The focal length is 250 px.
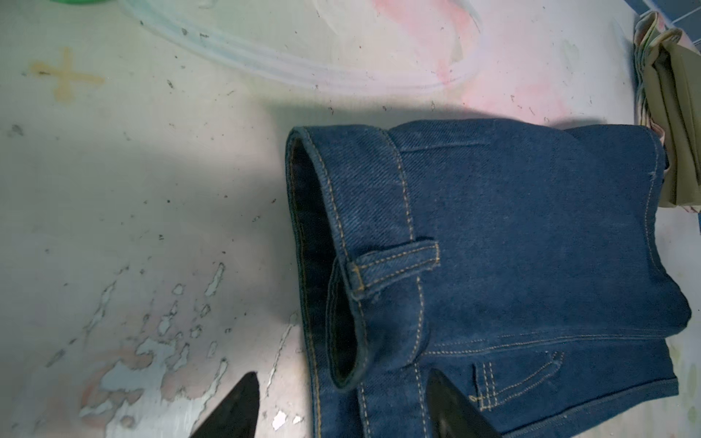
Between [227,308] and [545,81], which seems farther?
[545,81]

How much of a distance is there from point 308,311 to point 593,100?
0.43 metres

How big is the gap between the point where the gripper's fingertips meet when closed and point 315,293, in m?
0.05

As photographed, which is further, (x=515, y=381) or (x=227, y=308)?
(x=515, y=381)

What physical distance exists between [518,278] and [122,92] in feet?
0.79

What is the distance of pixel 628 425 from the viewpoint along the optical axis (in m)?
0.29

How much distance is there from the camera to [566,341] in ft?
0.62

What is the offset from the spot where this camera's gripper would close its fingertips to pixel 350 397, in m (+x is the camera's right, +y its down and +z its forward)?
(0.005, 0.034, 0.044)

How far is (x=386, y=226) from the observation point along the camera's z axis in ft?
0.35

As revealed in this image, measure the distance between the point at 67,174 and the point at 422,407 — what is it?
19.7cm

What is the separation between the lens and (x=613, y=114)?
33.5cm

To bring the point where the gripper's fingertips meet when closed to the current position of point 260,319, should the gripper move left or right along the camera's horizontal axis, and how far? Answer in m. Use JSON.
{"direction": "left", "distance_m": 0.043}

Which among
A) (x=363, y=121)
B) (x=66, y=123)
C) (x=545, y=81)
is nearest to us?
(x=66, y=123)

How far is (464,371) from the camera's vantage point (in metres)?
0.16

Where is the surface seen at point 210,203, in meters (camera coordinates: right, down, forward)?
(-0.067, -0.015, 0.125)

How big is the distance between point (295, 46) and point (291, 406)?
0.20 metres

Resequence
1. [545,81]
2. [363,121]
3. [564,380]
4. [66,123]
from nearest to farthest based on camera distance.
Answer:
1. [66,123]
2. [363,121]
3. [564,380]
4. [545,81]

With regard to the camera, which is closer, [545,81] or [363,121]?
[363,121]

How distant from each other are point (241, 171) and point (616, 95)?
0.51 m

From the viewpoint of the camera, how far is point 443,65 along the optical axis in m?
0.20

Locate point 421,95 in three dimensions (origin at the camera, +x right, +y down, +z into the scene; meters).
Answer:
(0.061, -0.102, 0.190)

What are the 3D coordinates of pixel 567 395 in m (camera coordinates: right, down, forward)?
(0.190, 0.125, 0.206)

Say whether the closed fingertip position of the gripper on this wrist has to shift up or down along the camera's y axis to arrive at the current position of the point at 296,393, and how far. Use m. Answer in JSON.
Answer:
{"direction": "down", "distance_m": 0.030}

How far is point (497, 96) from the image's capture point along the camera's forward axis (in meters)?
0.23

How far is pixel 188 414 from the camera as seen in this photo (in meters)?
0.12

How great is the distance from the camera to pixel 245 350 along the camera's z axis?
0.415ft

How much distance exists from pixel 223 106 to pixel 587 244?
27.7 cm
